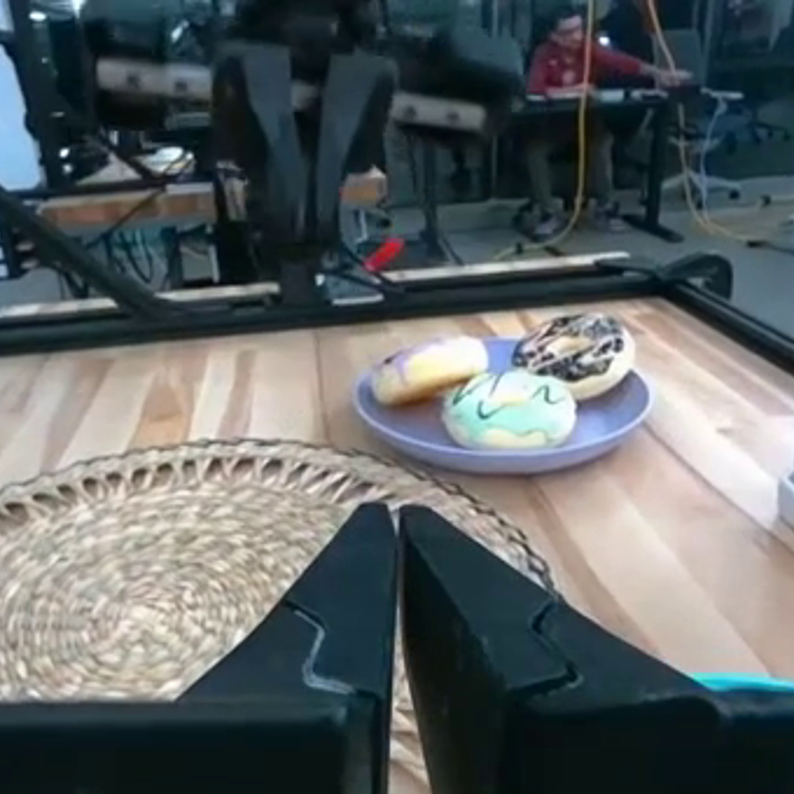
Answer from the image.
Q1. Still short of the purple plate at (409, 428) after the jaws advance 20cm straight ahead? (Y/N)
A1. Y.

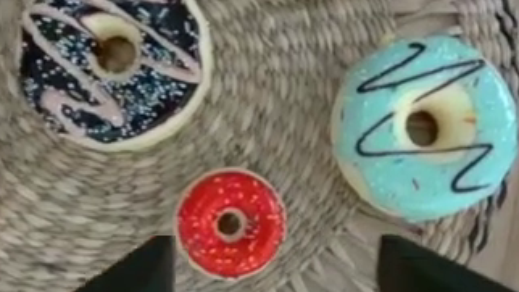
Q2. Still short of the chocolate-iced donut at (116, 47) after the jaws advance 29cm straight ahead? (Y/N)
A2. N.

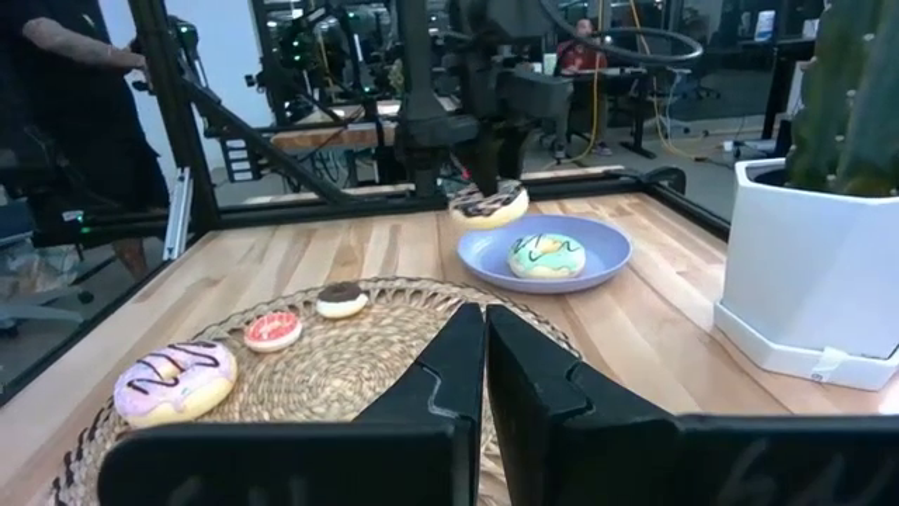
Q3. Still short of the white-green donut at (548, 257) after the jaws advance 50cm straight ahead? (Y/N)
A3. N.

